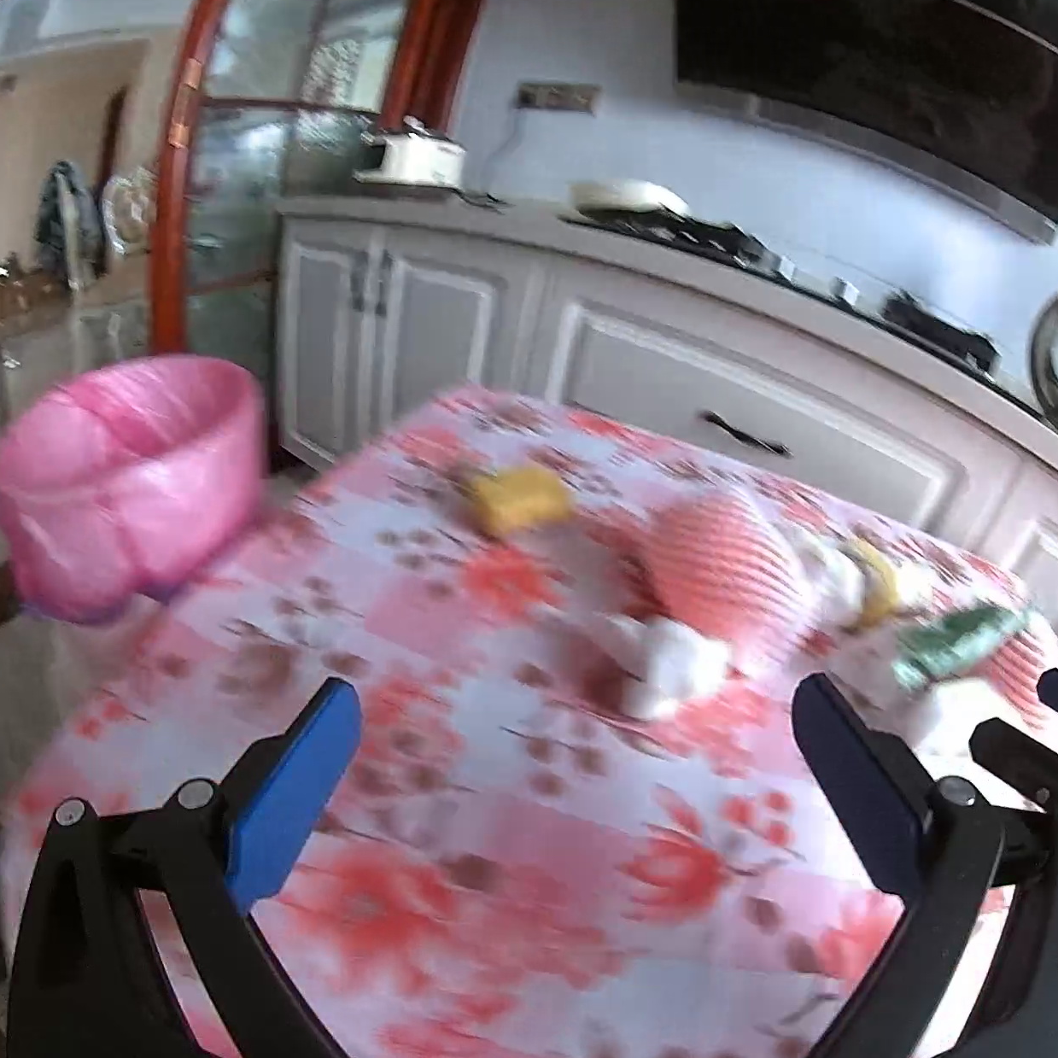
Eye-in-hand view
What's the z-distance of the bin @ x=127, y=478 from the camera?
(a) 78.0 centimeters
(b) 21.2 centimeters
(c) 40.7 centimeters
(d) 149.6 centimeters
(b) 21.2 centimeters
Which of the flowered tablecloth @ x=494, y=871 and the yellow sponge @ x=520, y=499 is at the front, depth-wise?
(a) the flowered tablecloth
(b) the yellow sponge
(a) the flowered tablecloth
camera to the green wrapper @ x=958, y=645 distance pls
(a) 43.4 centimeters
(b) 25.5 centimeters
(b) 25.5 centimeters
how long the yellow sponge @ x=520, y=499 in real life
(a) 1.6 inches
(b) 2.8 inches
(b) 2.8 inches
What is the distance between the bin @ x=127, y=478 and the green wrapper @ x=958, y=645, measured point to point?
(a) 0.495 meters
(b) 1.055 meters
(a) 0.495 meters
